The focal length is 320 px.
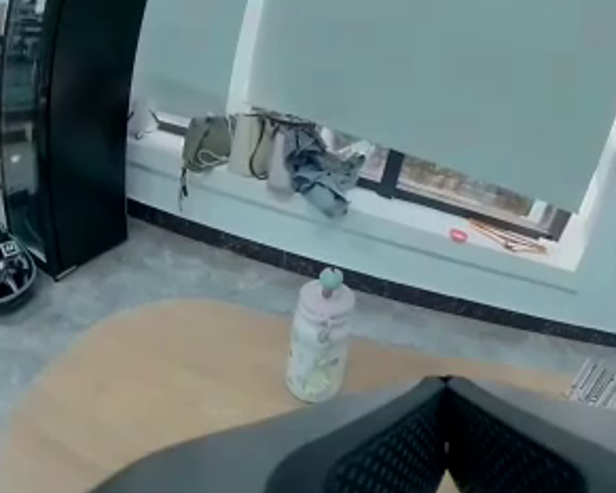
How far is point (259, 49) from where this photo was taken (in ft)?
4.68

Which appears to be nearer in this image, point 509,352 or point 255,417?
point 255,417

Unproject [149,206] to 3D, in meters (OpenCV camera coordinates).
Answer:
(-0.822, -0.190, 1.709)

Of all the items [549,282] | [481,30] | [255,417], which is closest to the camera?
[255,417]

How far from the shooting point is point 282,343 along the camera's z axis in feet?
1.81

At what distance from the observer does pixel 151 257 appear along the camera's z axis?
1.52 m

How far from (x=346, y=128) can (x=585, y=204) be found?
119.4cm

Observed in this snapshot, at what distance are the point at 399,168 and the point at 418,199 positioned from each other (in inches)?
7.59

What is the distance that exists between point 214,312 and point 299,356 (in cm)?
23.9

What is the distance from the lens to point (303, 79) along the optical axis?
55.08 inches

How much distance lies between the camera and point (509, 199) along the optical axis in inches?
56.97

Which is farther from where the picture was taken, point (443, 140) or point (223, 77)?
point (223, 77)

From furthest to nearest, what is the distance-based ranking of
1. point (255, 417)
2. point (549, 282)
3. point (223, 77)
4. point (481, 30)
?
point (223, 77) > point (549, 282) > point (481, 30) > point (255, 417)

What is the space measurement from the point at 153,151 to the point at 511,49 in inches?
66.69

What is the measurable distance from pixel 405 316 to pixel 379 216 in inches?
18.15

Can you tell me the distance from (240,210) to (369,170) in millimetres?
633

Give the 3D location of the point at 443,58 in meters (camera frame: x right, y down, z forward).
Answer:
(0.510, -0.797, 1.117)

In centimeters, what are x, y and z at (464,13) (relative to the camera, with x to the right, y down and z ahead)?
(56.3, -97.3, 100.5)

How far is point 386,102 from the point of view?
1292 mm

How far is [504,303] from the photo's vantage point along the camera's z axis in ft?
4.15

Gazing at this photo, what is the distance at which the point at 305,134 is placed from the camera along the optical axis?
1.24 m

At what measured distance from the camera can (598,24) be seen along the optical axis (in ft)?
2.51

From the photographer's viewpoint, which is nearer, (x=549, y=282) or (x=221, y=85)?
(x=549, y=282)
